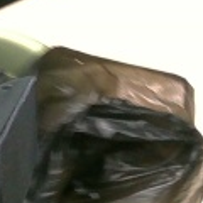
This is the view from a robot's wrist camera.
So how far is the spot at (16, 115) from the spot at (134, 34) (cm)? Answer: ~40.1 cm
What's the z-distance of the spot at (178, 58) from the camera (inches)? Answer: ~17.0 in
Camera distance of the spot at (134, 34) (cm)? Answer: ~46.8 cm
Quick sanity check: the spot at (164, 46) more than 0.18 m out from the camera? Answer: yes
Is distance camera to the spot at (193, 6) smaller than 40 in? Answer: yes
